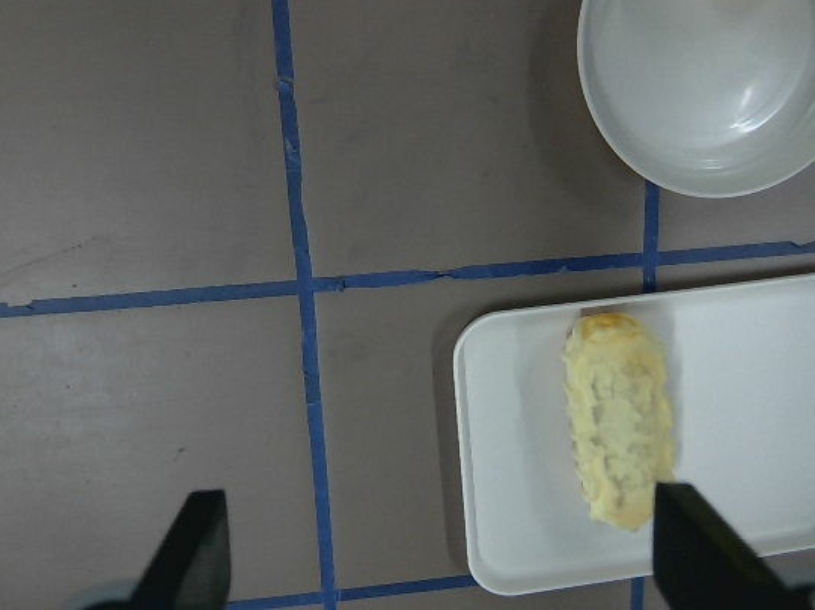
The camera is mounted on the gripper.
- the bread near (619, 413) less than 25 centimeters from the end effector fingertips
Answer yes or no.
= no
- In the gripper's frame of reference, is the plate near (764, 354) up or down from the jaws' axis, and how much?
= 5.1 centimeters down
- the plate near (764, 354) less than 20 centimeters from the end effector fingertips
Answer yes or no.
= no
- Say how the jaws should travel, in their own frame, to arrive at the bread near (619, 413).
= 14.2 centimeters to the right, 7.8 centimeters down, 29.3 centimeters forward
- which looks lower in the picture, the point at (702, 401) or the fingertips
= the fingertips
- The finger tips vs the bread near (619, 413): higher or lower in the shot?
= lower
